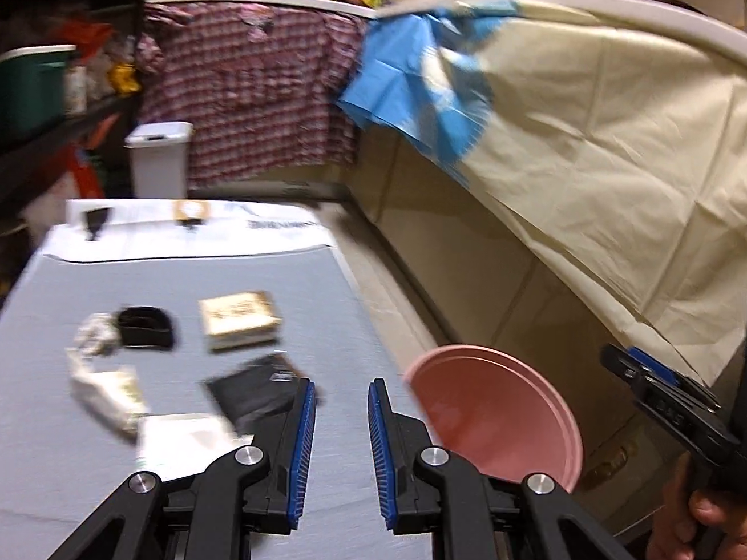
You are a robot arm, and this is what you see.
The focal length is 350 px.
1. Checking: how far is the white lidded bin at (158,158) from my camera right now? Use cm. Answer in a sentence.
In camera coordinates, the white lidded bin at (158,158) has a depth of 89 centimetres.
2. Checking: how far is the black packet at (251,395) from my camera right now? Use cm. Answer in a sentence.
In camera coordinates, the black packet at (251,395) has a depth of 29 centimetres.
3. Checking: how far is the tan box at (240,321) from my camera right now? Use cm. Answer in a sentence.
In camera coordinates, the tan box at (240,321) has a depth of 33 centimetres.
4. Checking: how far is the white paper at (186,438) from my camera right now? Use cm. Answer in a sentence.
In camera coordinates, the white paper at (186,438) has a depth of 24 centimetres.
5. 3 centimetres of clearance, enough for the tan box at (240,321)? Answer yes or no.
No.
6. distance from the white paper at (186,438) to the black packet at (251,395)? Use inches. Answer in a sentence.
Between the white paper at (186,438) and the black packet at (251,395), the distance is 3 inches.
